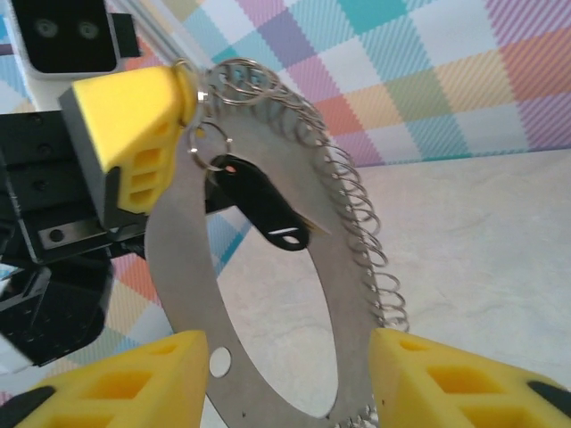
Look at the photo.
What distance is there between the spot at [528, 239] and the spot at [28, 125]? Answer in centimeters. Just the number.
51

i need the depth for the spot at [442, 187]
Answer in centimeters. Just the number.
58

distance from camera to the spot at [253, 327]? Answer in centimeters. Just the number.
64

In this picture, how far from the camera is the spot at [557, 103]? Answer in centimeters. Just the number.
46

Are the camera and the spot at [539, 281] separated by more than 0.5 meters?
Nope.

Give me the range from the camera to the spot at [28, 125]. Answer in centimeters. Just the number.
16

